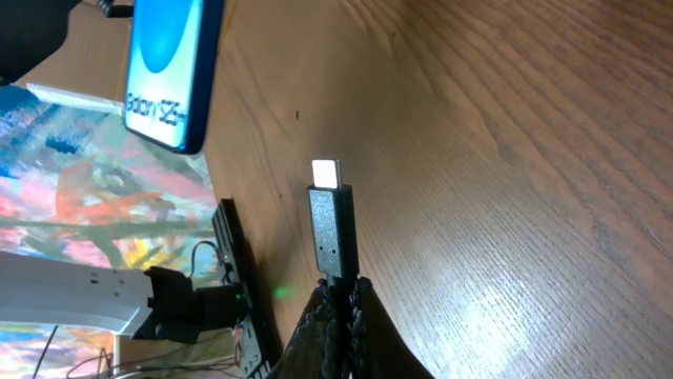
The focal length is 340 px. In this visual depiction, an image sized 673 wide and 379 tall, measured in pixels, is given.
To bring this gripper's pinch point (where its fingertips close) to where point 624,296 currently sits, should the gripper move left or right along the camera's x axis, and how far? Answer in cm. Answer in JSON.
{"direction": "right", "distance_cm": 16.7}

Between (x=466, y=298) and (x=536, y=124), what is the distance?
14.0cm

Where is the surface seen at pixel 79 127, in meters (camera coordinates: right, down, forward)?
(-0.616, -0.145, 0.820)

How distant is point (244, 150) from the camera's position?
62.2cm

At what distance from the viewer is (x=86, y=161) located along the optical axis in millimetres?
888

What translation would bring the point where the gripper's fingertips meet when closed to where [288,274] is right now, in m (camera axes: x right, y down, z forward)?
(-0.061, 0.084, 0.375)

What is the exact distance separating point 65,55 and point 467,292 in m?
0.872

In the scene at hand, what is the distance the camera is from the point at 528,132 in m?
0.244

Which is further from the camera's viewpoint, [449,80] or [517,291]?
[449,80]

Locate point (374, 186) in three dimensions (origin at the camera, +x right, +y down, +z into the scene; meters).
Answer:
(0.044, -0.001, 0.358)

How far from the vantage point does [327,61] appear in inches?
17.57

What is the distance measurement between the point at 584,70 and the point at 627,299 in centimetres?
14.3

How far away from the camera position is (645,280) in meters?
0.188

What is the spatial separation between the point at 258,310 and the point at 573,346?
1.299ft

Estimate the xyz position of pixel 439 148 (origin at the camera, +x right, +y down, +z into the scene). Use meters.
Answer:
(0.093, -0.034, 0.301)

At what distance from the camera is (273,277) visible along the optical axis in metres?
0.499

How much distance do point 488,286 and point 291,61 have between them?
0.418 meters

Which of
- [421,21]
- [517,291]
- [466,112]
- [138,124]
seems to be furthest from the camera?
[421,21]

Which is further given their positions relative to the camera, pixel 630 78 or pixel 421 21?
pixel 421 21

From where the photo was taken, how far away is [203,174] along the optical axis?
107.4cm

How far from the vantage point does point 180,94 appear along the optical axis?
117 mm

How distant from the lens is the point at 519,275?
238 millimetres

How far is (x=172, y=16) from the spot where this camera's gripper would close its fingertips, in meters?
0.117

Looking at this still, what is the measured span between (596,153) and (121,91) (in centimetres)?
89.5

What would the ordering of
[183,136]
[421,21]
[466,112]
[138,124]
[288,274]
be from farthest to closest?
[288,274] → [421,21] → [466,112] → [138,124] → [183,136]

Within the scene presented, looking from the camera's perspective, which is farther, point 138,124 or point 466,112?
point 466,112

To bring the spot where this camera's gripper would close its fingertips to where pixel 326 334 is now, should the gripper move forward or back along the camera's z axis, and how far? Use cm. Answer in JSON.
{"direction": "back", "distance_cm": 2.8}
